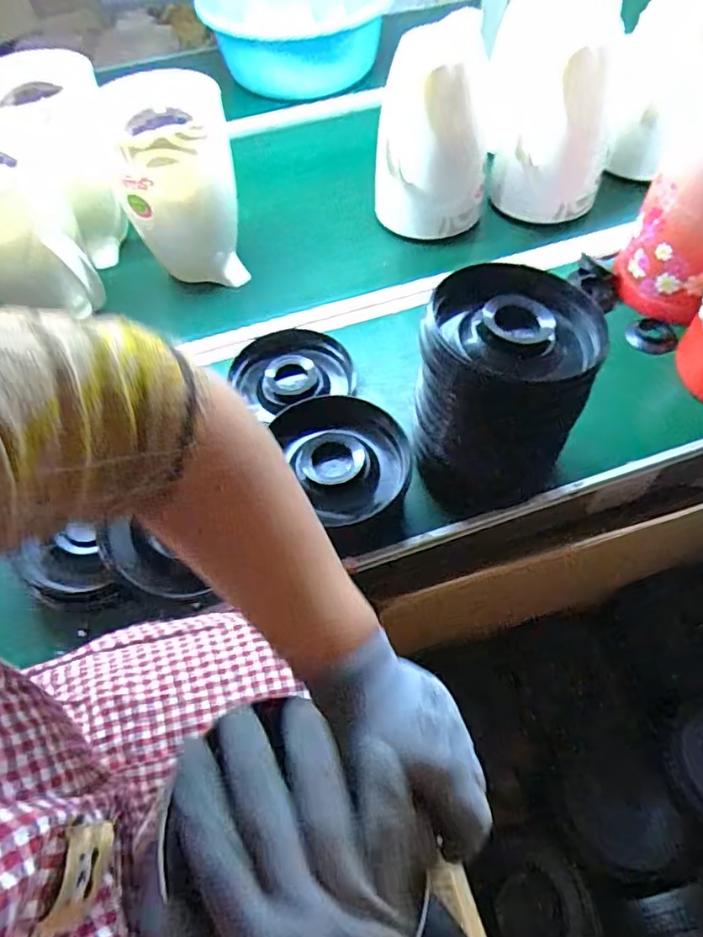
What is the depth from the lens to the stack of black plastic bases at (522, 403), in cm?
57.1
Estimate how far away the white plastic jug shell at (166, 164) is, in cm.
77.1
